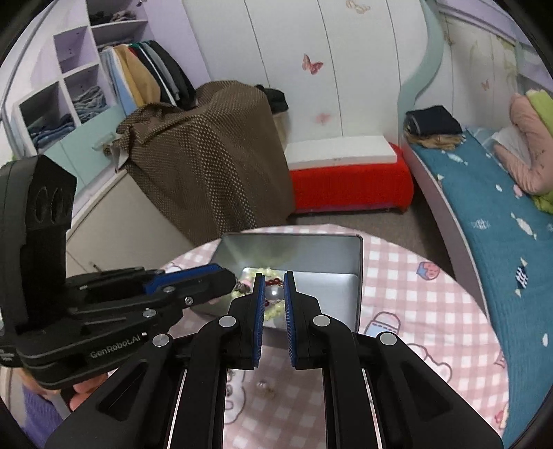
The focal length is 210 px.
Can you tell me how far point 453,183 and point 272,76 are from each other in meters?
1.140

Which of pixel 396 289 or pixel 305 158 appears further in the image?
pixel 305 158

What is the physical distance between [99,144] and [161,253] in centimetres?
61.1

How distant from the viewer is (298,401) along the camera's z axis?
148 millimetres

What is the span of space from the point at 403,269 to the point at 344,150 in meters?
1.062

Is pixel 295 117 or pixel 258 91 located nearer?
pixel 258 91

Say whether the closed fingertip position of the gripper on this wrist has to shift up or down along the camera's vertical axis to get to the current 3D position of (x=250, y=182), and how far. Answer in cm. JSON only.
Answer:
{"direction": "up", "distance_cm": 20.6}

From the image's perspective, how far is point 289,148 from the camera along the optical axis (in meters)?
1.307

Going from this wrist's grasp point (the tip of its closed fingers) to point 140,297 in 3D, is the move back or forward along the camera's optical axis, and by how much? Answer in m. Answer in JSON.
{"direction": "back", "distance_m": 0.037}

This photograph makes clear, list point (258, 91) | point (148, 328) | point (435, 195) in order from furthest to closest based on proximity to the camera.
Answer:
point (258, 91), point (435, 195), point (148, 328)

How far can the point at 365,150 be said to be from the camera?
1062mm

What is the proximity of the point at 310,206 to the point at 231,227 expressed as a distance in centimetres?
60.0

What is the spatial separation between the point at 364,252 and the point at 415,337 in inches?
4.80

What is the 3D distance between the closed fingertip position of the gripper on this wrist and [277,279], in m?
0.116

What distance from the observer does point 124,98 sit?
68.6cm

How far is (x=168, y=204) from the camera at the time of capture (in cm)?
91.5

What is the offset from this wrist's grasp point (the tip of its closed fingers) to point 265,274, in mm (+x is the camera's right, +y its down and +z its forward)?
(-10, 18, 126)

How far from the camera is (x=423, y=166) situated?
0.834 metres

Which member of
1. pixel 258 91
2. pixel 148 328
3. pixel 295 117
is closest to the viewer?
pixel 148 328

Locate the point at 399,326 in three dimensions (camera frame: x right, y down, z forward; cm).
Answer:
(12.7, 9.7, 17.1)

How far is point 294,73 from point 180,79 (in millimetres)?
679

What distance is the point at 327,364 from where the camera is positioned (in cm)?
6.1

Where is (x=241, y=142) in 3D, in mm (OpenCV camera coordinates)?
(-116, -320, 731)

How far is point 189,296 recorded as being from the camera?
116mm

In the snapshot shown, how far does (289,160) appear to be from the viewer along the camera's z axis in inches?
46.26

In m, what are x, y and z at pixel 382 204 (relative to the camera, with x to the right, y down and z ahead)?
(0.648, -0.151, 1.151)

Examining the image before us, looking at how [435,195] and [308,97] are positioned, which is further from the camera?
[308,97]
